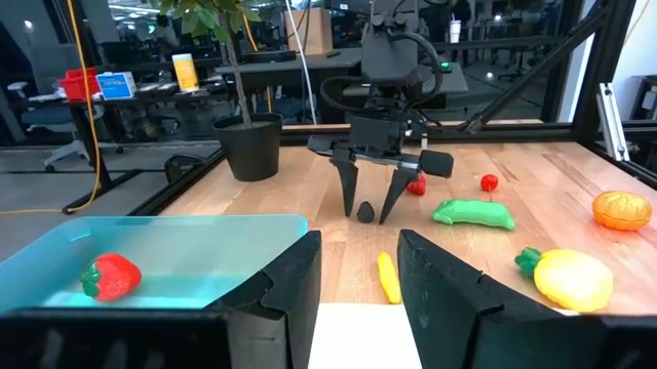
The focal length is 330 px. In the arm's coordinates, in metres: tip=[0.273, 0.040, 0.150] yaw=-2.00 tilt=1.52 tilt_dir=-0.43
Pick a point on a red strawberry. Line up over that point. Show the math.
Red strawberry: pixel (110, 278)
Spot straight below the gripper: below the picture
Offset right in the picture: about -0.227 m
Offset up in the picture: about 0.157 m
Picture right, in the arm's axes = (cos(yaw), sin(yaw)) = (cos(-2.00), sin(-2.00)) = (-0.416, -0.909)
Picture up, in the arm's axes = (-sin(yaw), cos(yaw)) = (0.909, -0.416)
Move = offset right * picture right + offset up * picture up = -0.227 * (-0.416, -0.909) + 0.157 * (0.909, -0.416) = (0.237, 0.141) m
Goal = tip + move = (0.273, 0.040) + (0.237, 0.141) = (0.510, 0.181) m
Distance to move = sqrt(0.237^2 + 0.141^2) = 0.276 m
Already lined up (within 0.02 m)? 0.276 >= 0.02, so no
